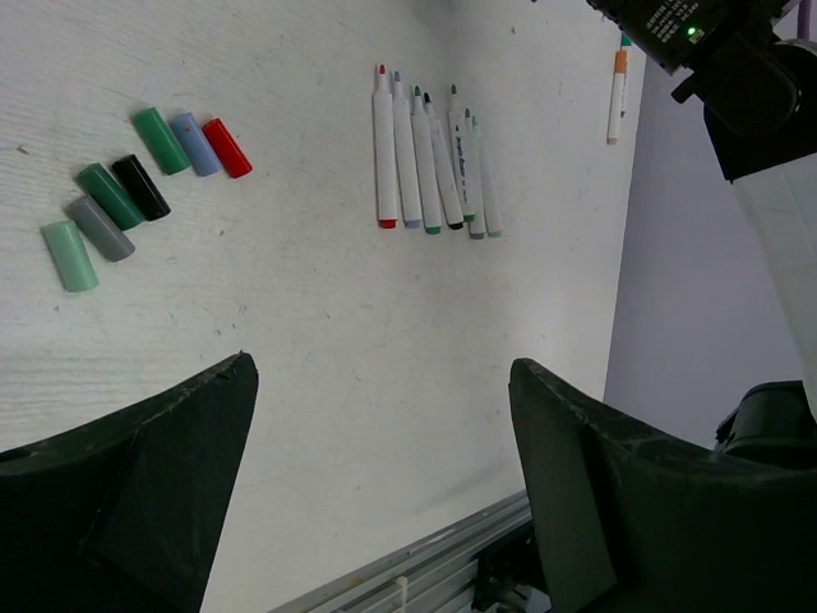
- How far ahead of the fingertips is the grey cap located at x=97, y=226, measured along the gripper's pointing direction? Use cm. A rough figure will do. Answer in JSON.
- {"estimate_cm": 9}
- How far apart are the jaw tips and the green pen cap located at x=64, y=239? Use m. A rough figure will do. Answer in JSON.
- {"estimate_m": 0.16}
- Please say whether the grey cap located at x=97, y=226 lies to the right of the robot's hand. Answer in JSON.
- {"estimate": false}
